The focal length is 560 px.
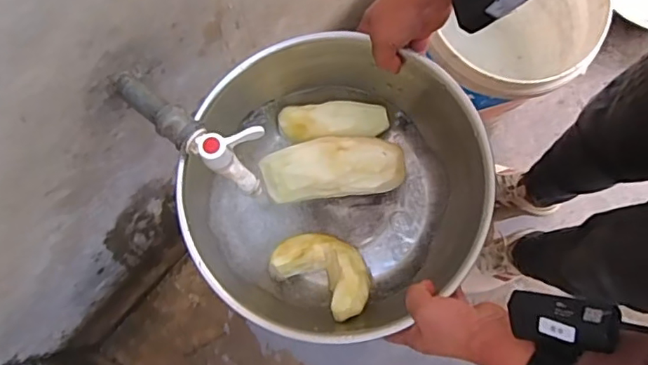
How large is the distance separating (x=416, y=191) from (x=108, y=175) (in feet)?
1.18

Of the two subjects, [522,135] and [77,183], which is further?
[522,135]

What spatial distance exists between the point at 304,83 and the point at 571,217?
752 millimetres

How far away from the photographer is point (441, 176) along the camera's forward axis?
0.62 meters

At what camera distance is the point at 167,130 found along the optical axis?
0.52m

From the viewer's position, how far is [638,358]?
35.8 centimetres

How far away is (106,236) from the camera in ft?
2.52

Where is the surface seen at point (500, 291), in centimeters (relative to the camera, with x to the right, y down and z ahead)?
(34.4, 21.3, 108.5)

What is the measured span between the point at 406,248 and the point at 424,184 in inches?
2.91

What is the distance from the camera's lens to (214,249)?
0.58 m

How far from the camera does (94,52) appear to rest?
1.580ft

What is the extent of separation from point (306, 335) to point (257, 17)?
403 millimetres

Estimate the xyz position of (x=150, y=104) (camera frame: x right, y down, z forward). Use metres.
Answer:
(-0.166, -0.075, 0.532)

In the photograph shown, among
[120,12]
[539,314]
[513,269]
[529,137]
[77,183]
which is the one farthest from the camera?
[529,137]

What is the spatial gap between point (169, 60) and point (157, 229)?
39.0 cm

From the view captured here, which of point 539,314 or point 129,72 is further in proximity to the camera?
point 129,72

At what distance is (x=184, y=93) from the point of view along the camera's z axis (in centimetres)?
68.6

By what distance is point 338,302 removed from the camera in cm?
54.1

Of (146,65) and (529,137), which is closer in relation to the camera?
(146,65)

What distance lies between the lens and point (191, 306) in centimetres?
109.7

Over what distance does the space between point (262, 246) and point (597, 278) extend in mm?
418

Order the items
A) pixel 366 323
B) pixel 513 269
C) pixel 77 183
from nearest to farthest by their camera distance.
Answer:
pixel 366 323, pixel 77 183, pixel 513 269

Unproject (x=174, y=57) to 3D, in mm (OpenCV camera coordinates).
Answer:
(-161, -134, 600)
